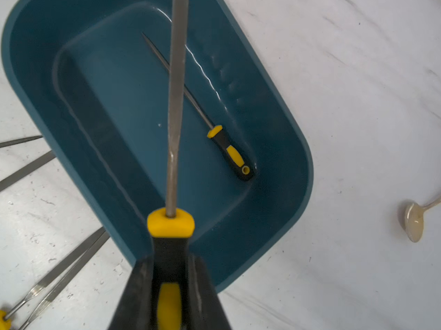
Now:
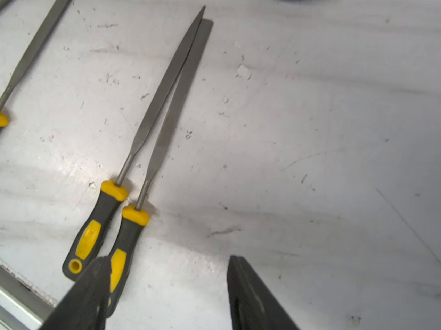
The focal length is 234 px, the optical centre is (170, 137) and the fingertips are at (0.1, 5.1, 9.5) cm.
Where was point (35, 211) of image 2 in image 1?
out of view
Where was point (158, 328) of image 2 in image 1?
out of view
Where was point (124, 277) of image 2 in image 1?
out of view
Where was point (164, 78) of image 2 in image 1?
[71, 253]
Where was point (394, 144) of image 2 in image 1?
out of view
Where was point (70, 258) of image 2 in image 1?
out of view
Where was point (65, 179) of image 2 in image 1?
out of view
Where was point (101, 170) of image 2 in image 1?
out of view
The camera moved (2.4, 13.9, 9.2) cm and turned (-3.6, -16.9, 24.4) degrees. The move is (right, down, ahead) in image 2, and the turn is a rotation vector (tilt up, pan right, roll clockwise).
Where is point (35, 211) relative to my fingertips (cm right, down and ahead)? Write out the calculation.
Match in image 1: out of view, so can't triangulate
Estimated depth ≈ 15.8 cm
Right of the camera ≈ -9.1 cm
Down from the camera ≈ 4.7 cm
From the fingertips = (right, down, depth) - fingertips = (-9.1, 4.7, 15.8) - (0.1, 5.1, 9.5) = (-9.2, -0.4, 6.3) cm
Between the fingers? no
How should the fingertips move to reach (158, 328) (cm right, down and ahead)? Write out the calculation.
Match in image 1: out of view, so can't triangulate
Estimated depth ≈ 14.7 cm
Right of the camera ≈ -0.8 cm
Down from the camera ≈ 11.2 cm
From the fingertips = (right, down, depth) - fingertips = (-0.8, 11.2, 14.7) - (0.1, 5.1, 9.5) = (-0.9, 6.1, 5.2) cm
Between the fingers? no
